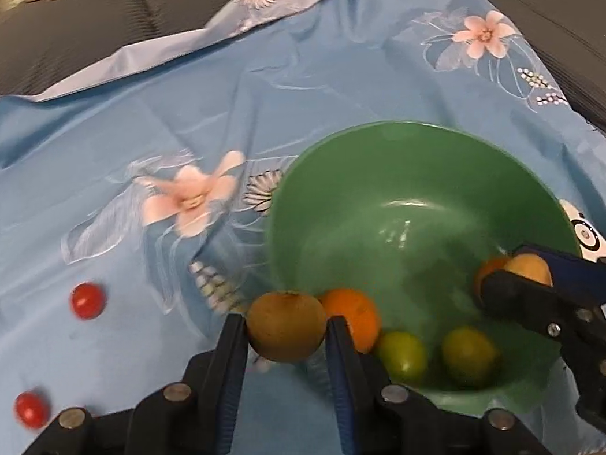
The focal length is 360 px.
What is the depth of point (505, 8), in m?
0.467
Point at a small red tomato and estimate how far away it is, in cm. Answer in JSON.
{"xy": [88, 301], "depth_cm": 23.6}
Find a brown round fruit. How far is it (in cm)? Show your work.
Pixel: (287, 324)
Opposite edges: (246, 326), (326, 326)
Apparent size = 326 - 246 = 80 px
Actual size ≈ 2.6 cm
Distance from the camera = focal length * actual size / apparent size = 360 * 2.6 / 80 = 11.7 cm
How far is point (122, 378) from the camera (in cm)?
21.9
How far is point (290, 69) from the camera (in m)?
0.453
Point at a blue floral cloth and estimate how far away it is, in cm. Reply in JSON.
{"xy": [137, 183], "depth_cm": 28.7}
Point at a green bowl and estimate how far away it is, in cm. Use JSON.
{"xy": [397, 212], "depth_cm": 28.0}
